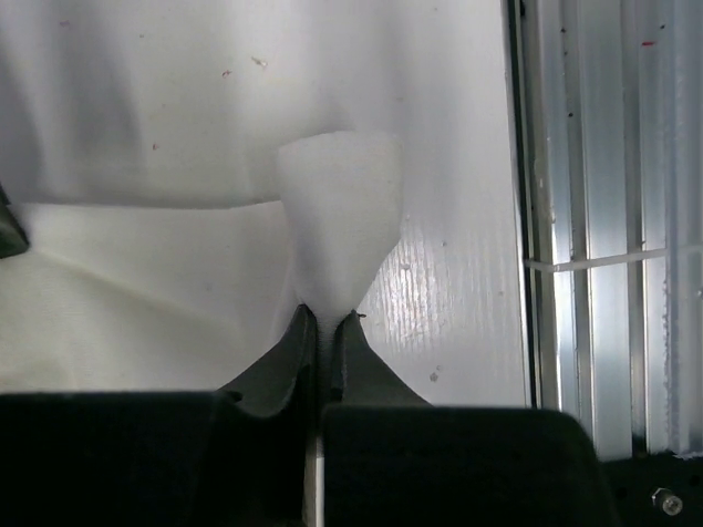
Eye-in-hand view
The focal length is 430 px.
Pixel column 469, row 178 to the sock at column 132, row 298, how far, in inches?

6.3 inches.

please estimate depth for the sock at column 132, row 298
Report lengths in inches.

7.3 inches.

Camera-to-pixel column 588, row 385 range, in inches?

8.4 inches.

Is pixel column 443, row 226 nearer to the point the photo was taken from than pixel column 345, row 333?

No.

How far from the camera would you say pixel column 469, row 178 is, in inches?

7.8 inches.

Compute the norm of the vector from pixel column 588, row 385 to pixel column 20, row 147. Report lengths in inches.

10.9 inches.

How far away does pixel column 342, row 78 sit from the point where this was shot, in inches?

7.4 inches.

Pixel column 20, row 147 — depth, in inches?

6.9 inches.

